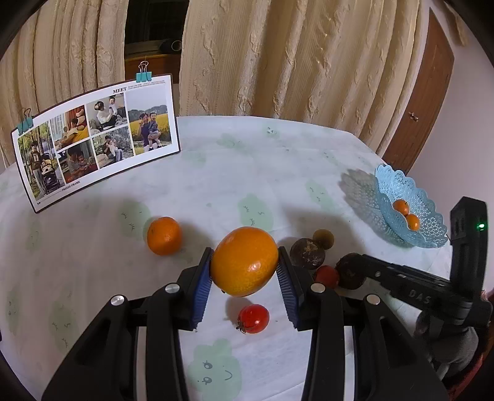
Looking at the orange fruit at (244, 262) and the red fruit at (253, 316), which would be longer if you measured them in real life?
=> the orange fruit
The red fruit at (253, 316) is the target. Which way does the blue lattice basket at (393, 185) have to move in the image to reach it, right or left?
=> left
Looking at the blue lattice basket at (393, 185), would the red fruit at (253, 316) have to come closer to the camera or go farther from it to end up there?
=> farther
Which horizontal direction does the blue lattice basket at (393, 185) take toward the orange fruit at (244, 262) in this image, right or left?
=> left
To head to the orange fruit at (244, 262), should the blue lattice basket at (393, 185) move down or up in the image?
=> down
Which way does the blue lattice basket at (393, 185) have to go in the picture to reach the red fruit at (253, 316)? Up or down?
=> down
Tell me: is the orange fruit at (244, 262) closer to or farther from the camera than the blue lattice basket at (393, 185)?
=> closer
